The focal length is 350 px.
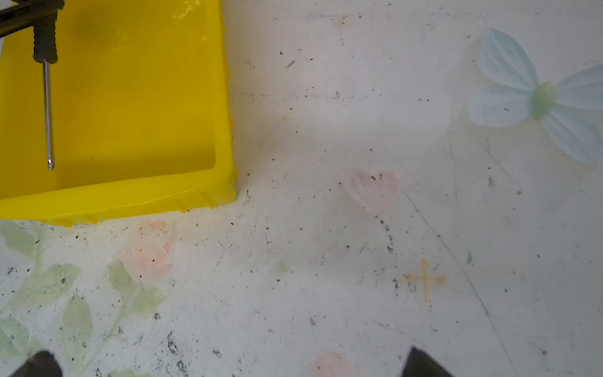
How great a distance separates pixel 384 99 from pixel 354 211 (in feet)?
0.297

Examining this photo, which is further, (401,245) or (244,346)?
(401,245)

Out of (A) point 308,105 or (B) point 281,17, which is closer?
(A) point 308,105

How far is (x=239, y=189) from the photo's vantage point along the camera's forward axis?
0.274m

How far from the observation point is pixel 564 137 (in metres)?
0.287

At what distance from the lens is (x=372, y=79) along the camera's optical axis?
302 millimetres

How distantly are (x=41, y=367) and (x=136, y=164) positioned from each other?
22.2 cm

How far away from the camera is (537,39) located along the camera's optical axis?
1.019ft

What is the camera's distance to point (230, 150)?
204 mm

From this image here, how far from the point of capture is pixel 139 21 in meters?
0.318

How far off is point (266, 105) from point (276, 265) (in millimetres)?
125

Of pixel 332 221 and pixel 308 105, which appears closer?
pixel 332 221

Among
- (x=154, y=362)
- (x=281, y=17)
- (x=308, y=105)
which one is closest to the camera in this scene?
(x=154, y=362)

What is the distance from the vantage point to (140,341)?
24.2cm

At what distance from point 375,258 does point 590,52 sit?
0.220 meters

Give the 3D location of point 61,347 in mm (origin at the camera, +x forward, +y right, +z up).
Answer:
(239, -181, -113)

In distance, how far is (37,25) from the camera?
200 mm

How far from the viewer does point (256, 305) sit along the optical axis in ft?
0.823

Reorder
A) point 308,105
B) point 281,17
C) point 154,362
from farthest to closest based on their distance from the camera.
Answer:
1. point 281,17
2. point 308,105
3. point 154,362

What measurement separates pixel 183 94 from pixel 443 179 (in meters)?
0.217

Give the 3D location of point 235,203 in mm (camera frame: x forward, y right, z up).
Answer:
(271, -53, -11)

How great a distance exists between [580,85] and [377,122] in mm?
142

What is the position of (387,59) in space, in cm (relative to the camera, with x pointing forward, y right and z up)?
(30.7, 6.9, 10.1)
